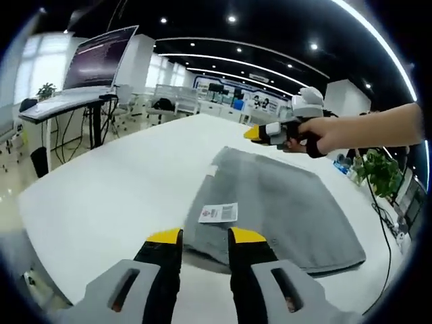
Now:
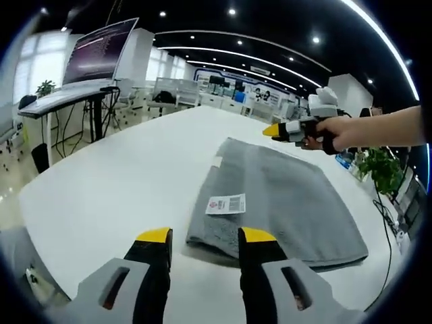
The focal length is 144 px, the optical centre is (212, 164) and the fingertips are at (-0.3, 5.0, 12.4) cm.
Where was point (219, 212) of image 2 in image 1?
[211, 220]
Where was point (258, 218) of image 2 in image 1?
[251, 226]
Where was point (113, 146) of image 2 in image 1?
[112, 152]
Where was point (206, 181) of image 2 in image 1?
[200, 190]
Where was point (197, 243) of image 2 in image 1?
[189, 250]
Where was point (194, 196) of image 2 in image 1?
[188, 205]
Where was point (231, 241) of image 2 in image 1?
[223, 248]
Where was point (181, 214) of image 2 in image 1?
[175, 222]
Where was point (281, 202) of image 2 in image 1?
[276, 210]
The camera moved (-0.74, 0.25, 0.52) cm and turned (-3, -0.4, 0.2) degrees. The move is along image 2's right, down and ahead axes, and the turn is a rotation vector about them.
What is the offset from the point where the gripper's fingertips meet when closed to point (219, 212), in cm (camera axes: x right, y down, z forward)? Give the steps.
In image 1: (211, 220)
Lens distortion: small
Corrected for the turn = (211, 220) rotated by (3, 0.4, -0.2) degrees = (212, 211)
Shift in x = 212 - 219 = -7 px, too small to triangulate
Estimated depth ≈ 17.8 cm
Right of the camera ≈ 0.9 cm
Down from the camera ≈ 6.2 cm
From the fingertips = (right, down, depth) - fingertips = (0.9, 6.2, 17.8) - (-0.3, 5.0, 12.4) = (1.2, 1.2, 5.4) cm
Between the fingers? no
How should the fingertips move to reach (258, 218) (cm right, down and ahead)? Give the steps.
In image 1: (251, 226)
Lens distortion: small
Corrected for the turn = (251, 226) rotated by (3, 0.4, -0.2) degrees = (251, 217)
Shift in x = 251 - 258 = -7 px, too small to triangulate
Estimated depth ≈ 18.3 cm
Right of the camera ≈ 6.5 cm
Down from the camera ≈ 7.5 cm
From the fingertips = (right, down, depth) - fingertips = (6.5, 7.5, 18.3) - (-0.3, 5.0, 12.4) = (6.8, 2.5, 5.9) cm
Between the fingers? no
